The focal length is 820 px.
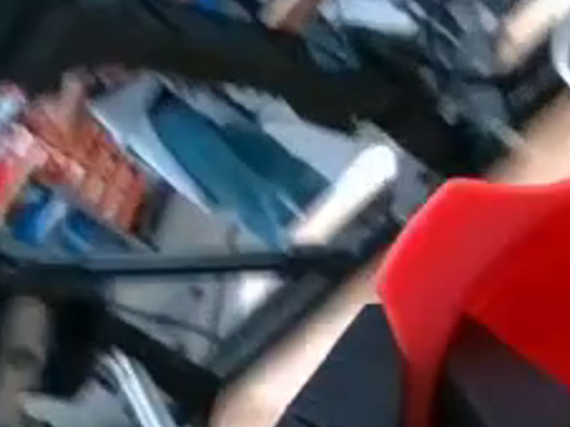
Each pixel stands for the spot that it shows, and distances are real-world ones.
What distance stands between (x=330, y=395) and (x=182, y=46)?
48.0cm

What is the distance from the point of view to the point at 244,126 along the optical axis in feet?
9.200

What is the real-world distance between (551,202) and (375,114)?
0.550 metres

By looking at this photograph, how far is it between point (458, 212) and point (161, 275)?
2.230 ft

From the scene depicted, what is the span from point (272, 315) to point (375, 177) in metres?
0.171

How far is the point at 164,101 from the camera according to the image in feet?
8.765

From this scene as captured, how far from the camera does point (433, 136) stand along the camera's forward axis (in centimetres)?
65.7

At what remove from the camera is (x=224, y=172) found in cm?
270.9

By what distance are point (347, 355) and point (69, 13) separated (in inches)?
16.88

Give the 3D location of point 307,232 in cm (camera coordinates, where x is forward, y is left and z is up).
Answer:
(92.0, -2.7, -2.1)

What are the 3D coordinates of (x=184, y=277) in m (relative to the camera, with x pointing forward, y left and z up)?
(0.763, 0.091, -0.059)

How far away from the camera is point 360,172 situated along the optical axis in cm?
88.0

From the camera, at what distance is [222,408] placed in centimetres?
82.5

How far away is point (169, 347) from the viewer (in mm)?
829

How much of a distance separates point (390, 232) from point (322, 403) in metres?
0.640

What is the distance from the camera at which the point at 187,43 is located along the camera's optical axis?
535 millimetres

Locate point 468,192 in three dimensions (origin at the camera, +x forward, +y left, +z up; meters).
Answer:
(0.098, -0.022, 0.003)

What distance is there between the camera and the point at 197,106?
2.698m
